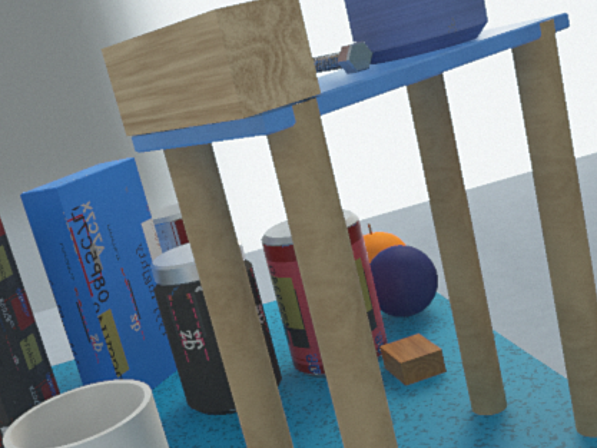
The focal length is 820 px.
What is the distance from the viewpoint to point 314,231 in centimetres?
30.2

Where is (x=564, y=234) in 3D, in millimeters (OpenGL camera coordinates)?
(133, -5, -421)

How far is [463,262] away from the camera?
1.555 feet

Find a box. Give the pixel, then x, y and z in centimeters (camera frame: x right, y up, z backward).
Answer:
[103, 271], at (-15.0, -3.6, -62.5)

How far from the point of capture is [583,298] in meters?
0.428

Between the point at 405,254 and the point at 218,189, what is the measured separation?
339 millimetres

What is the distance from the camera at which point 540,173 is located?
0.418 m

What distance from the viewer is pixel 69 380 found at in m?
0.732

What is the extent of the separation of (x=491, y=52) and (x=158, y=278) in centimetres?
29.1

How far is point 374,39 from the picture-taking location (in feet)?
1.242

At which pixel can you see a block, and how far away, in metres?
(413, 359), 0.559 metres

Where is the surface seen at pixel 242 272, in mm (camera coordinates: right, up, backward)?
(-25, -21, -362)

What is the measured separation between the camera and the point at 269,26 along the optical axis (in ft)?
0.932

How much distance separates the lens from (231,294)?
358 mm

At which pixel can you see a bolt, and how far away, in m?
[345,59], 0.364 m
